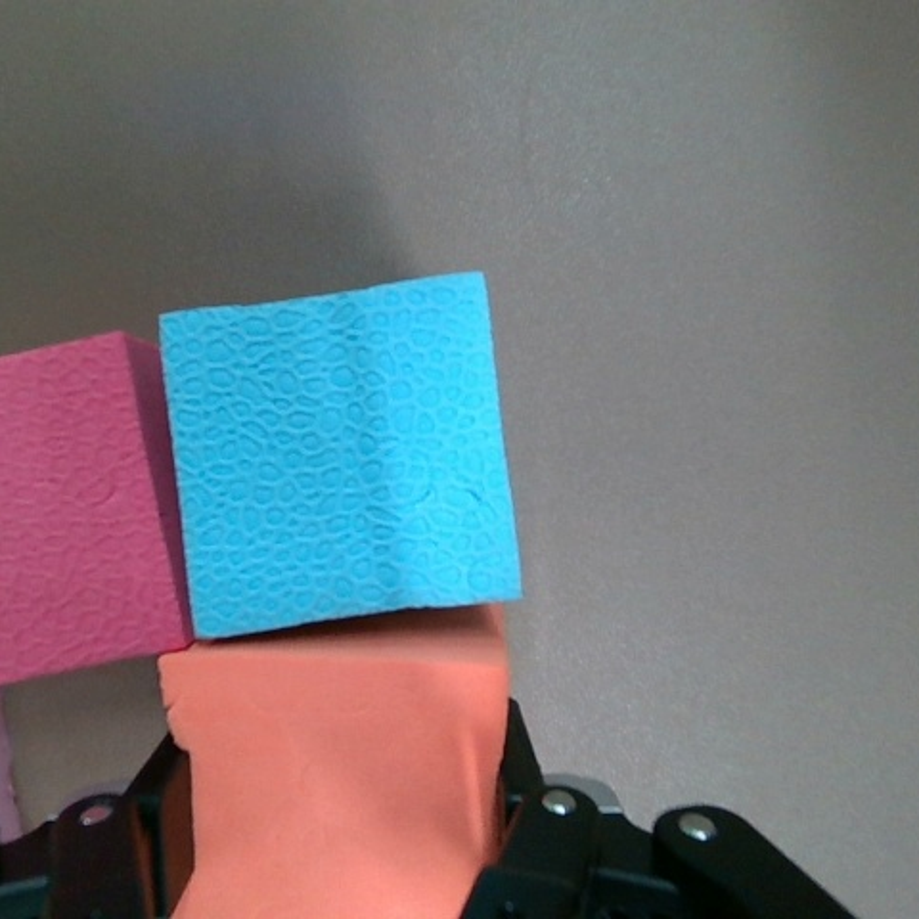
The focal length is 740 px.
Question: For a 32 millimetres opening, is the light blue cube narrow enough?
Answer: no

